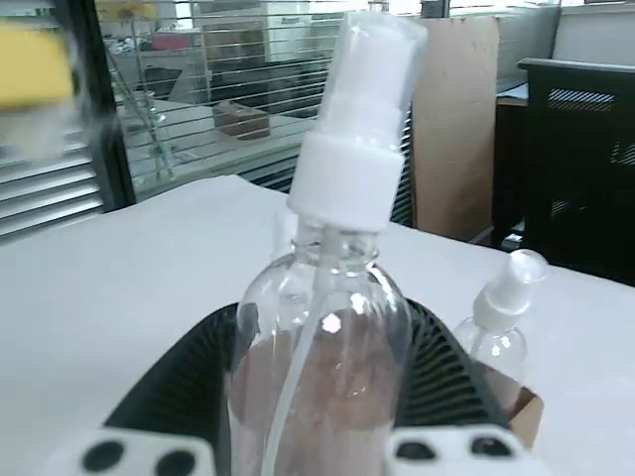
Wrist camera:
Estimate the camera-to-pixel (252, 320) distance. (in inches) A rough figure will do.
4in

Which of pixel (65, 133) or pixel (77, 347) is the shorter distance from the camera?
pixel (77, 347)

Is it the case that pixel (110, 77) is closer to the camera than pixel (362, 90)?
no

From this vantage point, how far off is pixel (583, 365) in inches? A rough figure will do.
14in

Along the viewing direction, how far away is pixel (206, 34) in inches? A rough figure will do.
30in

